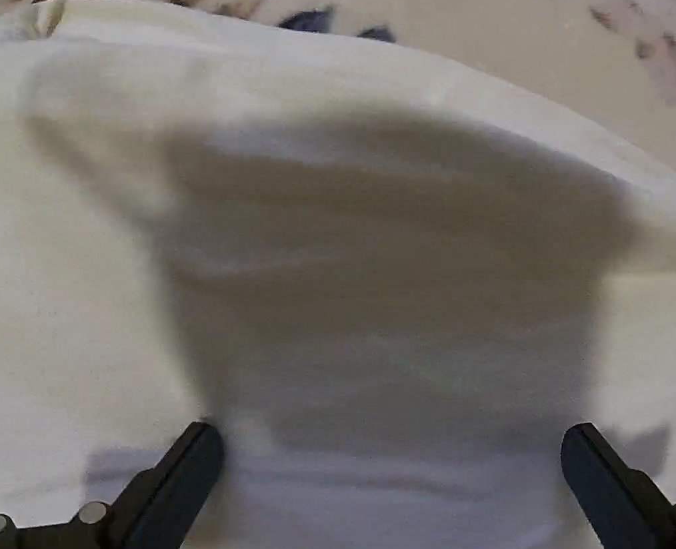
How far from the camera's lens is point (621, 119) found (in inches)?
4.55

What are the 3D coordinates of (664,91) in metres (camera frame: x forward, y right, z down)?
(0.121, 0.137, -0.085)

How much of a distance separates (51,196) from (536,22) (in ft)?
0.572

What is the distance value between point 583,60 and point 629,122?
30 millimetres

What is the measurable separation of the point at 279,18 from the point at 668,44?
18.3 cm

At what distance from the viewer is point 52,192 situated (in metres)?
0.099

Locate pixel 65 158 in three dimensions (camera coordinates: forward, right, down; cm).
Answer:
(10.0, -8.4, -3.6)

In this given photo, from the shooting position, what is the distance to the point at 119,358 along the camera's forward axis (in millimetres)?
101

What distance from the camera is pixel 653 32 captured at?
126 mm

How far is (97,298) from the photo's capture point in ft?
0.330

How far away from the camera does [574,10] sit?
121 mm

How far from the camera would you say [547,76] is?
0.373 feet

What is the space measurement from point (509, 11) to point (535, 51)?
20 millimetres

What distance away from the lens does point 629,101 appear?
117 millimetres

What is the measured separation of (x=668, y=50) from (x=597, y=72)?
7.1 cm

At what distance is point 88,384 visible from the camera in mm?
99

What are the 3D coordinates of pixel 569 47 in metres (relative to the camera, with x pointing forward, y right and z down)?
(0.117, 0.083, -0.089)

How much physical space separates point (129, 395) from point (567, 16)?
20.4 cm
